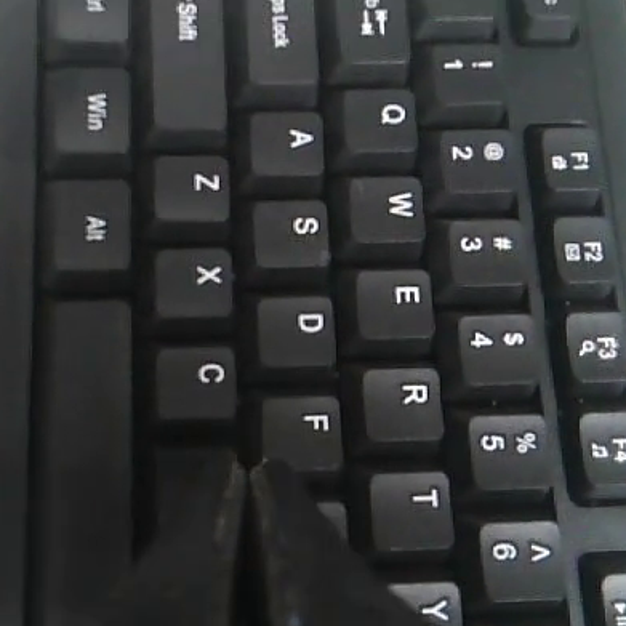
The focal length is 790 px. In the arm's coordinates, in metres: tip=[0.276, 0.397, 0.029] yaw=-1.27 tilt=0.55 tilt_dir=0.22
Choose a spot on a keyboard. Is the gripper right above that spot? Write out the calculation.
Keyboard: at (309, 324)
Spot straight below the gripper: (236, 551)
Offset right in the image ≈ 0.013 m
Offset up in the image ≈ 0.041 m
Image right, in the arm's axes = (cos(yaw), sin(yaw)) = (cos(-1.27), sin(-1.27)) = (0.296, -0.955)
Image up, in the arm's axes = (-sin(yaw), cos(yaw)) = (0.955, 0.296)
Move = offset right × image right + offset up × image up = 0.013 × (0.296, -0.955) + 0.041 × (0.955, 0.296) = (0.043, 0.000) m
Goal = tip + move = (0.276, 0.397) + (0.043, 0.000) = (0.319, 0.397) m
Length of the move = √(0.043² + 0.000²) = 0.043 m
Lined up (within 0.02 m)? 0.043 ≥ 0.02, so no
